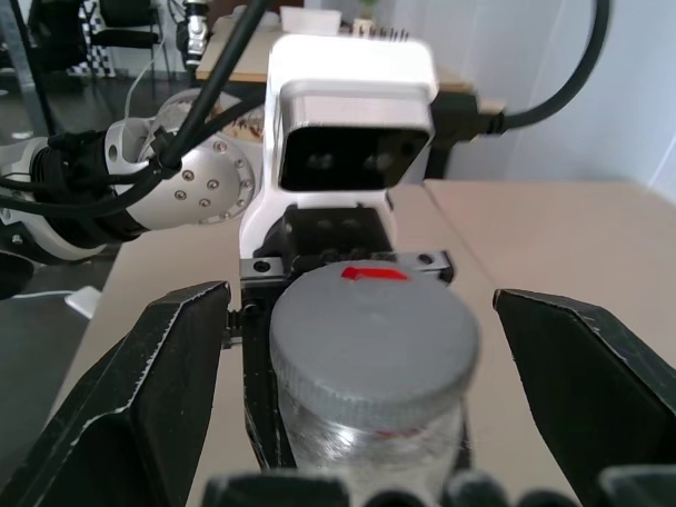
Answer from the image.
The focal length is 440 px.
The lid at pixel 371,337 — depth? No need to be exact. About 10 cm
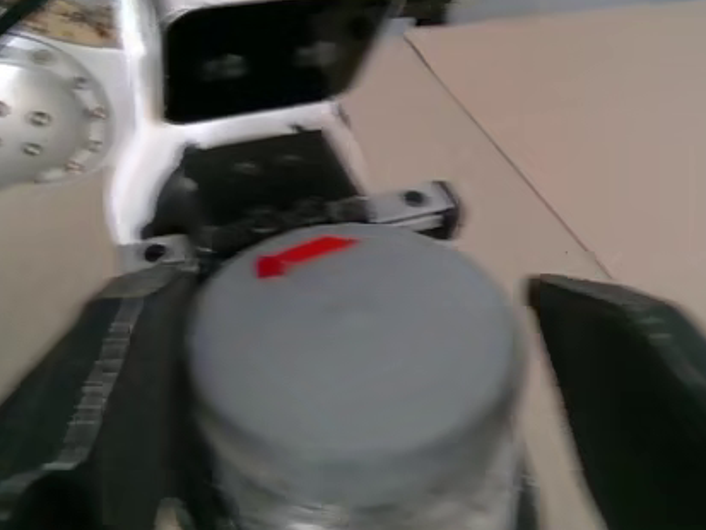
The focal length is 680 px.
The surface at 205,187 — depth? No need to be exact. About 14 cm
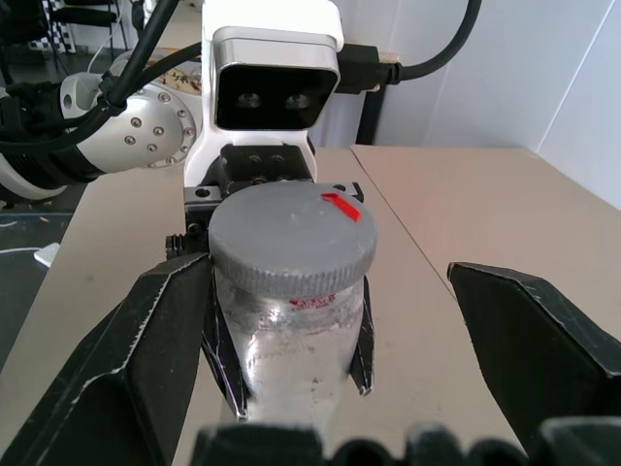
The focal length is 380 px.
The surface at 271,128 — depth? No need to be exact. About 16 cm
